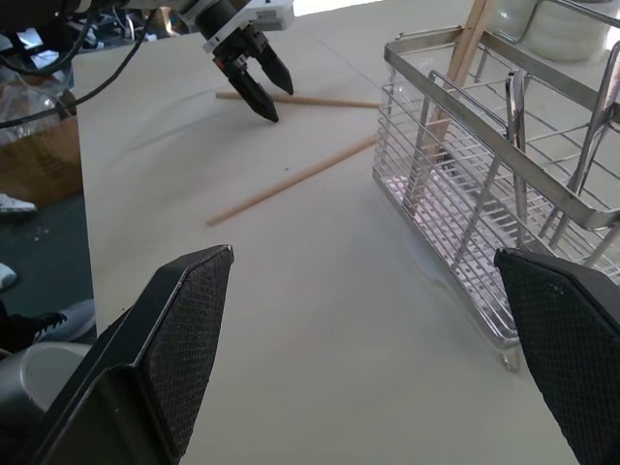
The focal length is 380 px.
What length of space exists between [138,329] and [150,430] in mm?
16

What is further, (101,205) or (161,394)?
(101,205)

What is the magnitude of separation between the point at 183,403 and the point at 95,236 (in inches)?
12.81

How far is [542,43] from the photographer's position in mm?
571

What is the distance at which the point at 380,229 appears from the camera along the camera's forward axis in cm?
34.4

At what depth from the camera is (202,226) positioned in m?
0.351

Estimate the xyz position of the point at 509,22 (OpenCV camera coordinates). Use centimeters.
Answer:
(31.3, -32.1, 57.5)

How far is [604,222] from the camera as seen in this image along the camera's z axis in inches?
6.61

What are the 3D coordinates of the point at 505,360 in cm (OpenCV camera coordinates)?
(13.6, 8.7, 25.7)

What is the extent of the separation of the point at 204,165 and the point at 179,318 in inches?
14.36

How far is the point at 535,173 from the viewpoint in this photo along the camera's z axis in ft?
0.608

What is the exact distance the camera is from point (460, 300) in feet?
0.953

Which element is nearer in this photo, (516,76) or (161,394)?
(161,394)

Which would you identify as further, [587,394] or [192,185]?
[192,185]

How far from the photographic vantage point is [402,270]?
31.2 cm

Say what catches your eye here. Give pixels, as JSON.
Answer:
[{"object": "metal spoon", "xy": [518, 107]}]

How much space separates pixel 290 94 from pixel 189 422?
1.539ft

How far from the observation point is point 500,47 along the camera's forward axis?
28.5 cm
